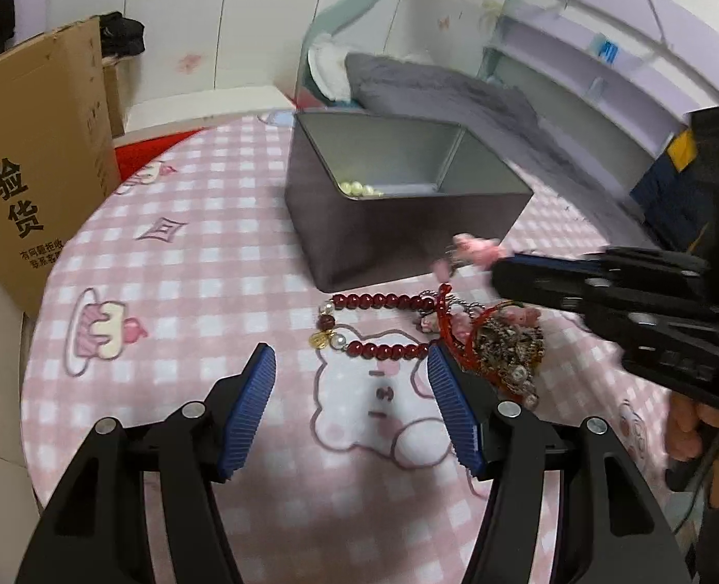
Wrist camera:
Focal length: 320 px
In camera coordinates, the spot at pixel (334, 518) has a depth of 11 cm.
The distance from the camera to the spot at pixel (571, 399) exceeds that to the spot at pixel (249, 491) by 6 cm.
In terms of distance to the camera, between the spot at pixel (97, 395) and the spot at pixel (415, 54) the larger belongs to the spot at pixel (415, 54).
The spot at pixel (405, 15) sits 108 cm from the camera.
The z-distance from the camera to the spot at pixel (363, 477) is 12 cm.
